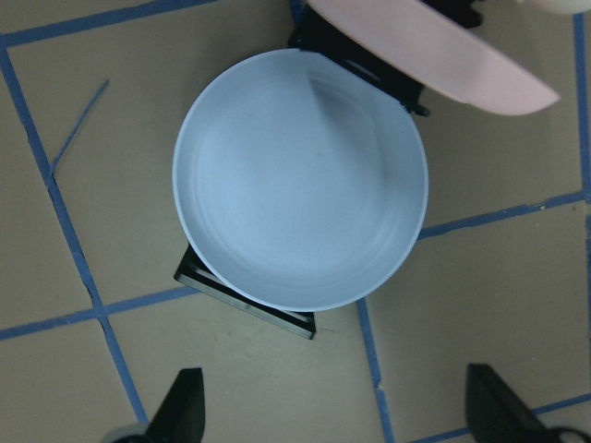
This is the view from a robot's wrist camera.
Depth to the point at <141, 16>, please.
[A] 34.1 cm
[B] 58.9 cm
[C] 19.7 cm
A
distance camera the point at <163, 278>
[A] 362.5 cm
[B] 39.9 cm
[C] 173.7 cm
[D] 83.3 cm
B
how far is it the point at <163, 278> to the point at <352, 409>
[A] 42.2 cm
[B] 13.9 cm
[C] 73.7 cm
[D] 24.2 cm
D
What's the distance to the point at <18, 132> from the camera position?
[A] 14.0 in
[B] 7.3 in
A
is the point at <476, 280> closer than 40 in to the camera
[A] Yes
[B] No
A
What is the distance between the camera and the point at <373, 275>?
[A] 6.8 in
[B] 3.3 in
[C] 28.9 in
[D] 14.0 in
D
